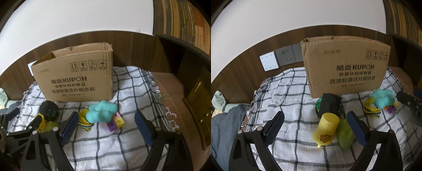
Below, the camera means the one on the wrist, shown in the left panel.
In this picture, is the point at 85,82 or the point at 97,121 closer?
the point at 97,121

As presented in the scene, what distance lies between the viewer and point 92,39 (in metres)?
0.289

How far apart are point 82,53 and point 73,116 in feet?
0.394

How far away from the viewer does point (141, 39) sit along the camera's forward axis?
291 millimetres

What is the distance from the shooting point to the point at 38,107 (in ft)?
0.703

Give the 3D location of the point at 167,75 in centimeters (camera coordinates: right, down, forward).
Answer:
(37.6, -9.0, 38.9)

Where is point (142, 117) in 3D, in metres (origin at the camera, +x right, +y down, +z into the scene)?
(0.044, 0.033, 0.089)

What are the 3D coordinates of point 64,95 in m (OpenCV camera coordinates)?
(-0.126, 0.015, 0.220)

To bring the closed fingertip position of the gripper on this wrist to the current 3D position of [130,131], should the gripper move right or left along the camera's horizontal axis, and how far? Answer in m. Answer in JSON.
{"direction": "right", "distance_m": 0.057}

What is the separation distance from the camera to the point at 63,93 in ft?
0.703

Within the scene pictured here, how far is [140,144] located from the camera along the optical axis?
0.471 ft

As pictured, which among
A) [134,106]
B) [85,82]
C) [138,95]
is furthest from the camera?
[138,95]

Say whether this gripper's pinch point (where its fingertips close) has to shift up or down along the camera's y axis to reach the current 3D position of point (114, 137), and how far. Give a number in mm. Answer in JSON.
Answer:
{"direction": "down", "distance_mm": 71}

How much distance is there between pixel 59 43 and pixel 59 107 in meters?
0.282

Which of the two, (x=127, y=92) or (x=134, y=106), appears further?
(x=127, y=92)

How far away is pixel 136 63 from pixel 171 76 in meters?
0.258

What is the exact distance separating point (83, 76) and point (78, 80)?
2.1 centimetres

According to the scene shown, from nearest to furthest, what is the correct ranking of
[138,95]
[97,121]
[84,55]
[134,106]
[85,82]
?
[84,55] < [97,121] < [85,82] < [134,106] < [138,95]

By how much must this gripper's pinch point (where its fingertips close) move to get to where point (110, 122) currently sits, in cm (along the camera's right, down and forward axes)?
(0.9, 3.8, 5.2)

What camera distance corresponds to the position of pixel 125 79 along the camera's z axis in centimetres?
31.5

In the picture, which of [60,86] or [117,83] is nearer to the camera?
[60,86]

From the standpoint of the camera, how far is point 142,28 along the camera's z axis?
286 millimetres

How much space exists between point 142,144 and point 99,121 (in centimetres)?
11.6

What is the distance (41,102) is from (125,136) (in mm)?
308

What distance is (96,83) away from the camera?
7.81 inches

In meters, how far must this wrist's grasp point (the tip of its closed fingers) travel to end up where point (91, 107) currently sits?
0.083

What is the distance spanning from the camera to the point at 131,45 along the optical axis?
1.029ft
